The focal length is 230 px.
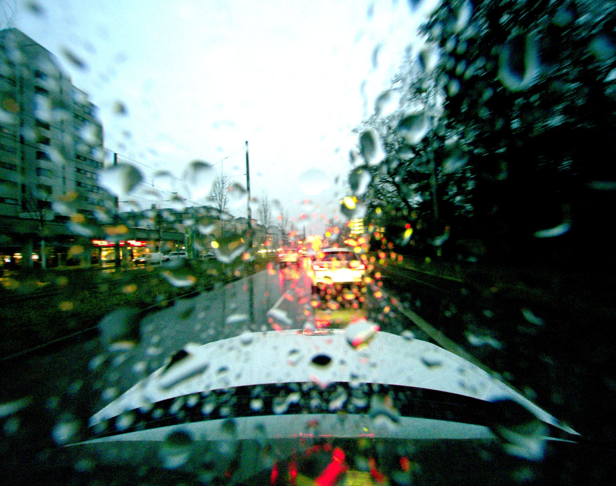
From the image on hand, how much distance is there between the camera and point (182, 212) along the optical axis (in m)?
30.6

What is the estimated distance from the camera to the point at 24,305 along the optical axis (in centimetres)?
646

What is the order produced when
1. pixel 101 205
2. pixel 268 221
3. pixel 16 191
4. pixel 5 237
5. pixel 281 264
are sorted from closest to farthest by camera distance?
1. pixel 281 264
2. pixel 268 221
3. pixel 5 237
4. pixel 16 191
5. pixel 101 205

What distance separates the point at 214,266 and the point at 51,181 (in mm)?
44185

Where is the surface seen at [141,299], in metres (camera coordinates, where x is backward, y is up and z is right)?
(-6.66, -1.64, -4.94)

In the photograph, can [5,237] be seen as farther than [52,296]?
Yes

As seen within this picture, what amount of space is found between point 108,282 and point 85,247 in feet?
119

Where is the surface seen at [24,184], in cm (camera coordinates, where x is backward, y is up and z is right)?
(-3866, 944, -4827)

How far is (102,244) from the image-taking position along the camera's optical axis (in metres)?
39.4

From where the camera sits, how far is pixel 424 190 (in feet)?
42.2

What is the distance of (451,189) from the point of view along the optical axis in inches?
457

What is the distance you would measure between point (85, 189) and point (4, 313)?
5964cm

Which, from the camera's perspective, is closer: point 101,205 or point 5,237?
point 5,237

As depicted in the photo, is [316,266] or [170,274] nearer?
[316,266]

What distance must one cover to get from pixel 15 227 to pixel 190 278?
33.1 metres

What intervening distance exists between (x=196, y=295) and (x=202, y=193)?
7.32m

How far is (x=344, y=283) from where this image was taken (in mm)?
7132

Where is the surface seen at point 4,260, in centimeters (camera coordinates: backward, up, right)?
(-3747, -305, -5010)

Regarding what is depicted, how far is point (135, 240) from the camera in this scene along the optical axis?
168 feet

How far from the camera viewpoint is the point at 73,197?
43566 millimetres

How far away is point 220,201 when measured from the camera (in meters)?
13.2

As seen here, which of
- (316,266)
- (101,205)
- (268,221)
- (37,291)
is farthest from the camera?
(101,205)

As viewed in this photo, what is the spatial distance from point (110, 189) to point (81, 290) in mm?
71610
